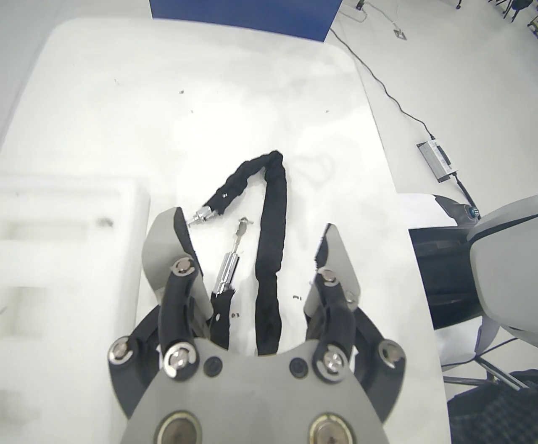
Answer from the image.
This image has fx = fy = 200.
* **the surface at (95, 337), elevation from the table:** 0.04 metres
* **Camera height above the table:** 0.26 metres
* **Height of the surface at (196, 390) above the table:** 0.20 metres
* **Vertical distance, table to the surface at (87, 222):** 0.03 metres
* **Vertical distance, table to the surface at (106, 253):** 0.03 metres
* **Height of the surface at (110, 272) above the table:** 0.03 metres
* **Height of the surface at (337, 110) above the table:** 0.00 metres
